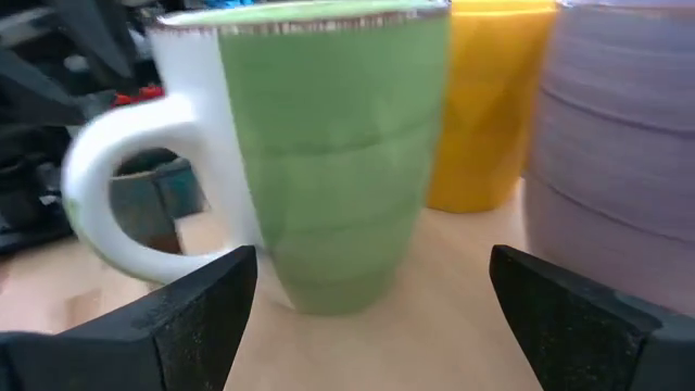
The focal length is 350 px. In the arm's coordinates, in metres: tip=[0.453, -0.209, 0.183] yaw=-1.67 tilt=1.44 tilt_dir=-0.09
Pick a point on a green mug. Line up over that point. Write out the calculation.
Green mug: pixel (337, 152)
Going straight down, the gripper lands at: (379, 257)
Gap right in the image ≈ -0.011 m
Gap up in the image ≈ -0.001 m
Image right, in the arm's axes = (cos(yaw), sin(yaw)) = (cos(-1.67), sin(-1.67)) = (-0.099, -0.995)
Image up, in the arm's axes = (-sin(yaw), cos(yaw)) = (0.995, -0.099)
Move = gap right * image right + gap up * image up = -0.011 * (-0.099, -0.995) + (-0.001) * (0.995, -0.099) = (0.000, 0.011) m
Goal = tip + move = (0.453, -0.209) + (0.000, 0.011) = (0.453, -0.198) m
Distance to move = sqrt(0.000^2 + 0.011^2) = 0.011 m
Lined up already (within 0.02 m)? 0.011 < 0.02, so yes
